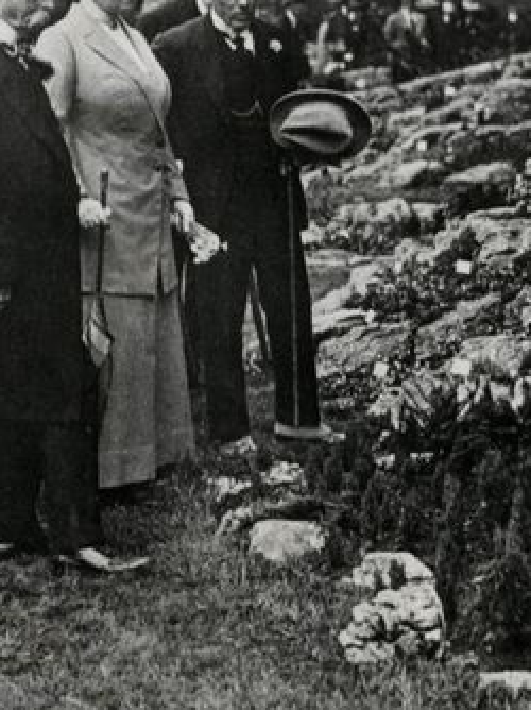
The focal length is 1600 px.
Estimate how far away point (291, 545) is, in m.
5.510
